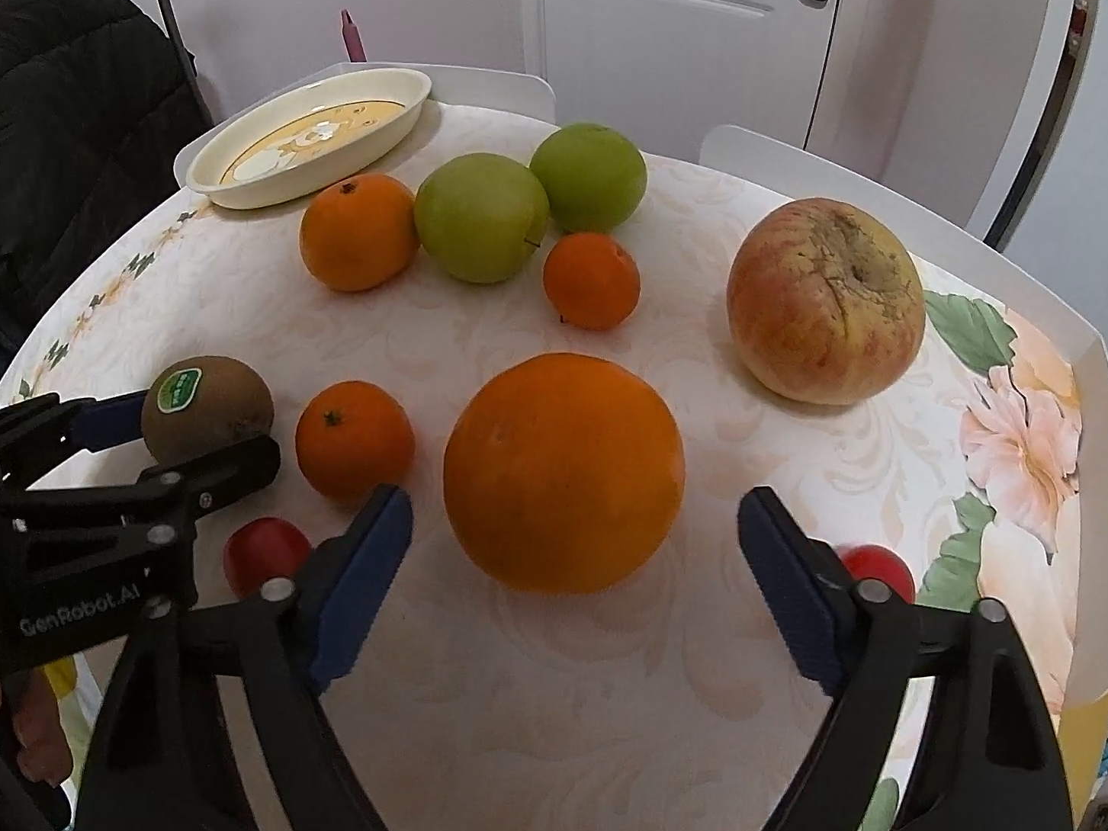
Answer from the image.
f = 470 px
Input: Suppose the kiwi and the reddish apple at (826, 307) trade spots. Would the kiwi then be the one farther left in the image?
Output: No.
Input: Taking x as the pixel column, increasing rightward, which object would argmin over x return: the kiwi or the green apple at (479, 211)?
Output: The kiwi.
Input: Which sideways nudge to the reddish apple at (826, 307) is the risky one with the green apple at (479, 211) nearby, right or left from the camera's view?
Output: Left.
